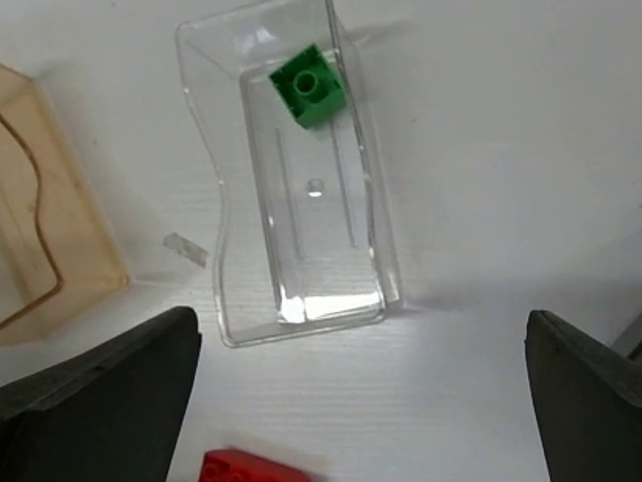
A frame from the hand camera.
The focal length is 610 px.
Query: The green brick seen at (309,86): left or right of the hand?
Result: left
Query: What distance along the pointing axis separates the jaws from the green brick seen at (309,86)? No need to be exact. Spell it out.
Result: two hundred three millimetres
